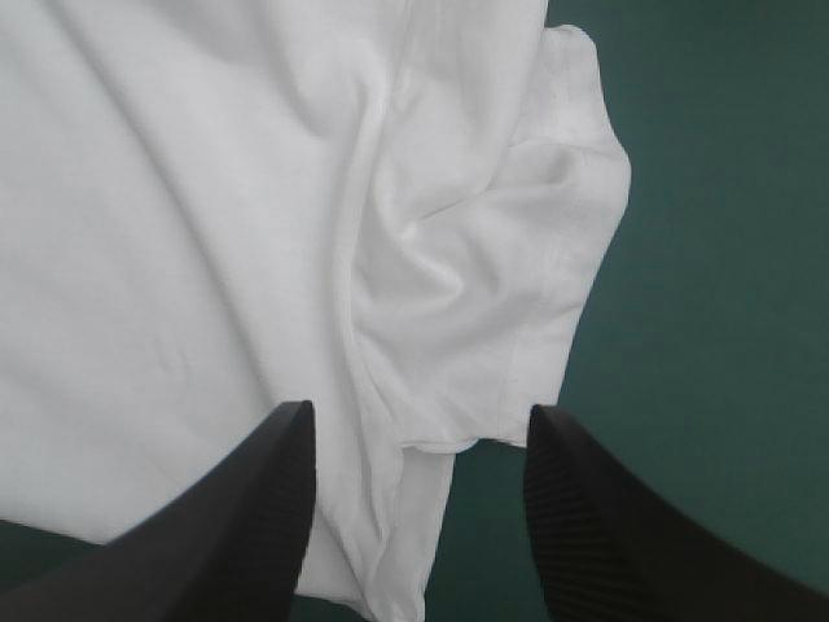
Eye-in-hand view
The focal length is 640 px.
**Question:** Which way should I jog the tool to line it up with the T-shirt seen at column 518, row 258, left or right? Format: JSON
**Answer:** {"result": "right"}

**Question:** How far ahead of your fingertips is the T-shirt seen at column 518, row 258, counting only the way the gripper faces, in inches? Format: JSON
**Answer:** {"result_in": 5.6}

